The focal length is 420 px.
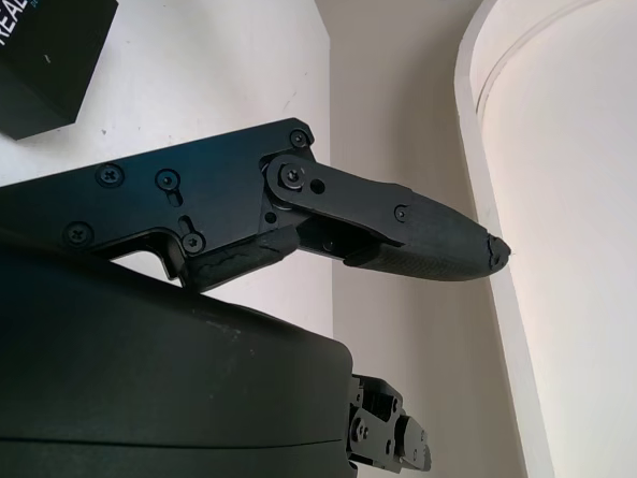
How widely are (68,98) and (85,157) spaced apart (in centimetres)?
7.4

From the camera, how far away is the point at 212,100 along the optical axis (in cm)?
41.6

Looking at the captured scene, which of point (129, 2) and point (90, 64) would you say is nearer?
point (90, 64)

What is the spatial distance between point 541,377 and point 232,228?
0.686 m

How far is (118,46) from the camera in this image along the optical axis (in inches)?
11.74

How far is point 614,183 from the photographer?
0.693 meters

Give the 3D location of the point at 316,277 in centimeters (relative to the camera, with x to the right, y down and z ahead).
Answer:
(-0.3, 5.9, 64.6)

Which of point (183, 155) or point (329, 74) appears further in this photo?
point (329, 74)

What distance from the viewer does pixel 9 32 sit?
0.174 meters

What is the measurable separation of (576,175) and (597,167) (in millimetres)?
36

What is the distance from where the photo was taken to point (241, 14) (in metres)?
0.495

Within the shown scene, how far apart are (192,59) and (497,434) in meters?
0.586

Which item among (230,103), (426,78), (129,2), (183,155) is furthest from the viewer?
(426,78)

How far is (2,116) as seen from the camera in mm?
200

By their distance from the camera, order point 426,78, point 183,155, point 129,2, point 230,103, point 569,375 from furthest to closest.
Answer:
1. point 426,78
2. point 569,375
3. point 230,103
4. point 129,2
5. point 183,155

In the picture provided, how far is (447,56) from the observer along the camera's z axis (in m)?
0.850

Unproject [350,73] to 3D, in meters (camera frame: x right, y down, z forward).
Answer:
(0.069, -0.354, 0.902)

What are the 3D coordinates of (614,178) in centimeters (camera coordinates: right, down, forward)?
(49.3, -10.0, 69.6)

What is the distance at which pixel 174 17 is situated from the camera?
36.4 centimetres

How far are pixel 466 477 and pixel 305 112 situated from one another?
0.593 m

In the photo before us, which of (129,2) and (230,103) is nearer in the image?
(129,2)

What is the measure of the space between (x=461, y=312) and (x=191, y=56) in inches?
19.61

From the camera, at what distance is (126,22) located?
0.307 m
